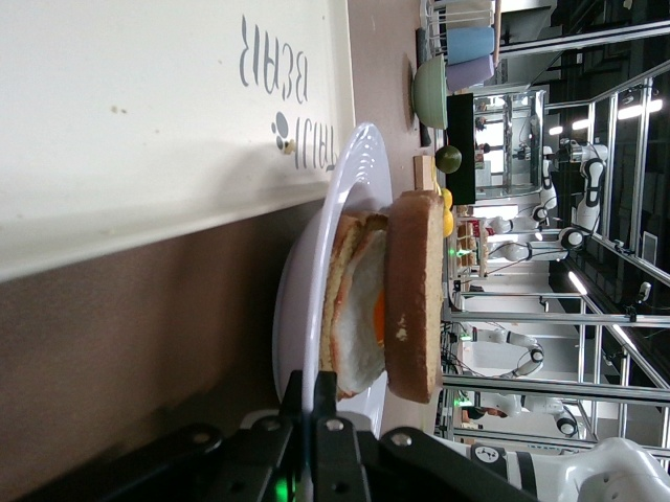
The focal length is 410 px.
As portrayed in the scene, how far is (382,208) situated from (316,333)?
147mm

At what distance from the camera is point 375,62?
1.452ft

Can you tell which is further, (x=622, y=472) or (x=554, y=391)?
(x=554, y=391)

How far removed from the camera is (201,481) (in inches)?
4.24

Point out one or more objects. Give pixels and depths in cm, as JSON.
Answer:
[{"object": "brown top slice", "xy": [412, 294], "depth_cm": 17.1}]

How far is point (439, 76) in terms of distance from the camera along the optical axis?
716mm

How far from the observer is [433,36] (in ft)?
3.114

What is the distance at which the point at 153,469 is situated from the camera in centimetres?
9.7

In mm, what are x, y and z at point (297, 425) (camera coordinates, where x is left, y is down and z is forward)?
(13, 53, 127)

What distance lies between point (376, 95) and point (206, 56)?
0.325 m

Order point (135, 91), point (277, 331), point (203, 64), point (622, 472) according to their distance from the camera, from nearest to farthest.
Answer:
point (135, 91)
point (203, 64)
point (277, 331)
point (622, 472)

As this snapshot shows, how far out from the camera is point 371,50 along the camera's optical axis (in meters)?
0.427

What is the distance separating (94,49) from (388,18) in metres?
0.509

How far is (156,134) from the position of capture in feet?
0.410

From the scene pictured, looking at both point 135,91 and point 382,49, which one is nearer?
point 135,91

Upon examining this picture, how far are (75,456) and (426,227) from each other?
13.9 centimetres

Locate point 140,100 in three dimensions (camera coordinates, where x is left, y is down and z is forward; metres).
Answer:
(0.058, -0.046, 0.119)

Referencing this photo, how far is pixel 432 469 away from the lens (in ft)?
0.323
